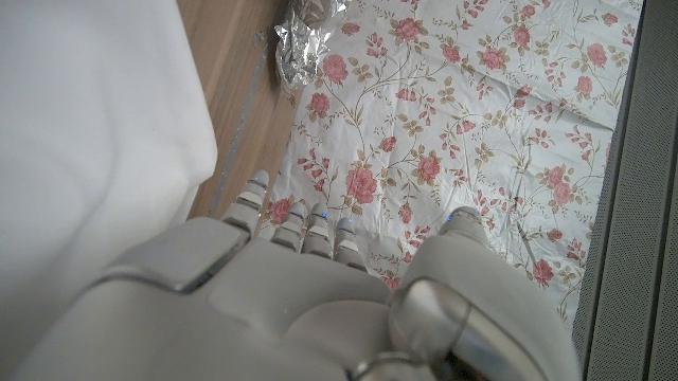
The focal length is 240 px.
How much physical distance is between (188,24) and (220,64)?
0.049 meters

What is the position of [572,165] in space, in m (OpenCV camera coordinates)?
(0.631, -0.084, 0.648)

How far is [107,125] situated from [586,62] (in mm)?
1010

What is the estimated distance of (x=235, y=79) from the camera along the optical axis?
0.794 feet

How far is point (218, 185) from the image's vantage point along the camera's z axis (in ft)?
0.889

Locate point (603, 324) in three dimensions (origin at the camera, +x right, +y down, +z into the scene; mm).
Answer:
(1219, 545, 1104)

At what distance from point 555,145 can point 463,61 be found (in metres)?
0.332

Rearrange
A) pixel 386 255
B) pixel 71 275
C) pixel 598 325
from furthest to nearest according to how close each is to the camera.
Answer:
pixel 598 325
pixel 386 255
pixel 71 275

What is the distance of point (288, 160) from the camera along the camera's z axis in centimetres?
56.8

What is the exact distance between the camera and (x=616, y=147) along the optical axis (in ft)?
4.134

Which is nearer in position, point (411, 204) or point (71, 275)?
point (71, 275)

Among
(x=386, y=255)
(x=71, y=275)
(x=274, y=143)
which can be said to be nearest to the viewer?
(x=71, y=275)

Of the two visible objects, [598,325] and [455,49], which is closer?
[455,49]

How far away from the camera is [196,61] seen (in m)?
0.178

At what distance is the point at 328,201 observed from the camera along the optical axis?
1.876 feet

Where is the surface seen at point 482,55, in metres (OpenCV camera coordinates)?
(0.371, -0.353, 0.628)

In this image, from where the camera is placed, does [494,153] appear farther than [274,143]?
Yes

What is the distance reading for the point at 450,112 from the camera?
624mm

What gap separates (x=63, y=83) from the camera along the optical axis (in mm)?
79

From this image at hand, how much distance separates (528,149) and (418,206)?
34.3cm

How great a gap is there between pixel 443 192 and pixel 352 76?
354mm

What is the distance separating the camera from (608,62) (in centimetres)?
66.3

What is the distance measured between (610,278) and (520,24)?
122.0cm
